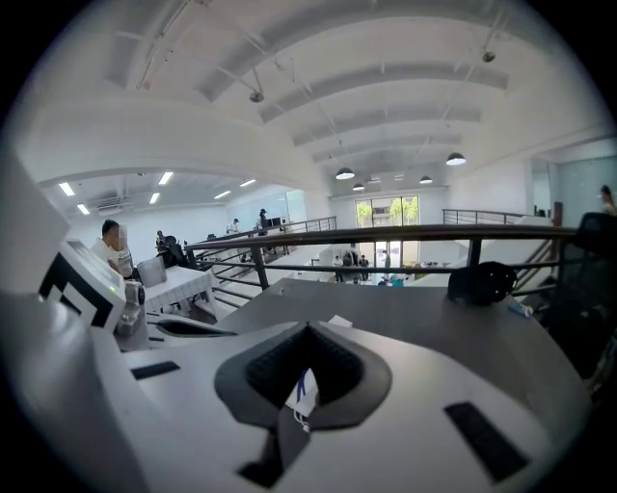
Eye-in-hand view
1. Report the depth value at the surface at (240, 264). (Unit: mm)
roughly 1260 millimeters
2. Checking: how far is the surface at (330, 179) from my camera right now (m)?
roughly 6.301 meters
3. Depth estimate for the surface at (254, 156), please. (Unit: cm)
roughly 283.4 centimeters
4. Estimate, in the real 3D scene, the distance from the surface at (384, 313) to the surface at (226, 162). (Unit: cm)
roughly 313.8 centimeters
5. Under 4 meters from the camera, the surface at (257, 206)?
no
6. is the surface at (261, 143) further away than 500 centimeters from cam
no
